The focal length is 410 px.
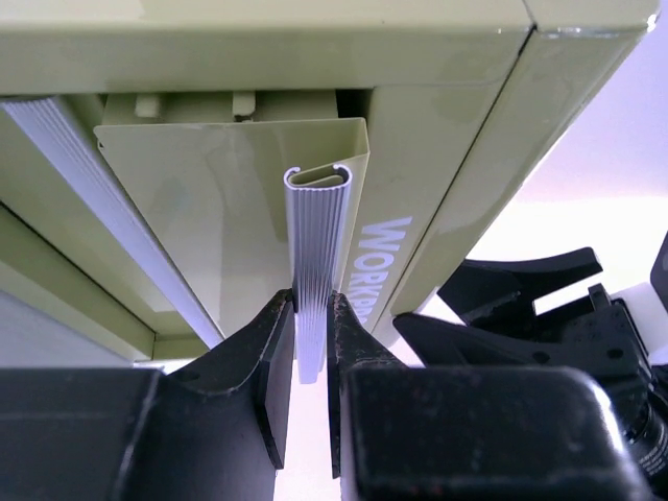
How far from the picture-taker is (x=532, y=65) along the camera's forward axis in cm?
8.9

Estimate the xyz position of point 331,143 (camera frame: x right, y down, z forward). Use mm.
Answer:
(1, -28, 102)

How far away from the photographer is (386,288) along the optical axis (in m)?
0.208

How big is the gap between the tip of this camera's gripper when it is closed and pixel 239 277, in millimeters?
36

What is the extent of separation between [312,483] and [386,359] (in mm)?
616

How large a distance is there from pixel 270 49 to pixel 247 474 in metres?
0.080

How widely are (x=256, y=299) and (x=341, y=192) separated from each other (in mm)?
102

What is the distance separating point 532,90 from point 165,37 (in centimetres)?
8.2

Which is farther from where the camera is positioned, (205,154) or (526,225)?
(526,225)

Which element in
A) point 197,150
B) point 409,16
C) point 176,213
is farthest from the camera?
point 176,213

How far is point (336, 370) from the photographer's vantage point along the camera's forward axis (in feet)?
0.256

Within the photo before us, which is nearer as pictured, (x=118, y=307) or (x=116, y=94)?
(x=116, y=94)

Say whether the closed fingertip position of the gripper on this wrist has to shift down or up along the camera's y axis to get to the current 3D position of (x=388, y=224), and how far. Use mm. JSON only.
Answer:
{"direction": "up", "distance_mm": 28}

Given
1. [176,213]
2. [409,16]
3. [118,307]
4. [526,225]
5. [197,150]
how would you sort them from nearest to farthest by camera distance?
[409,16], [197,150], [176,213], [118,307], [526,225]

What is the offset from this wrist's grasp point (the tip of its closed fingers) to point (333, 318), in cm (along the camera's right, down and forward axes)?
(0.7, 0.1, -3.8)

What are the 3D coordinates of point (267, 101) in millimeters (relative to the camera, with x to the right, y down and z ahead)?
(-14, -36, 97)

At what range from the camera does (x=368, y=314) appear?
24.4 cm

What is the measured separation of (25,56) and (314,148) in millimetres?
62

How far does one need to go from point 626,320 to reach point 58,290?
29.1cm

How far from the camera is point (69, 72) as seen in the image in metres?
0.082

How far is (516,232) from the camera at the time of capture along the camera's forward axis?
684mm

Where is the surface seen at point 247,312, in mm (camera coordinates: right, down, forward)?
(-38, 29, 202)

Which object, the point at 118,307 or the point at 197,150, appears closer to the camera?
the point at 197,150

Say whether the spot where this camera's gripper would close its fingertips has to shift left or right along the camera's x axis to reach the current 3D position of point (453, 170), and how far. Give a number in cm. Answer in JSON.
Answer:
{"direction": "right", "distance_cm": 4.4}

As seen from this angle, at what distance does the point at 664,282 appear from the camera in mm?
229

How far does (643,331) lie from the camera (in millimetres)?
224

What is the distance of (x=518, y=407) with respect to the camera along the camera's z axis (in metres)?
0.032
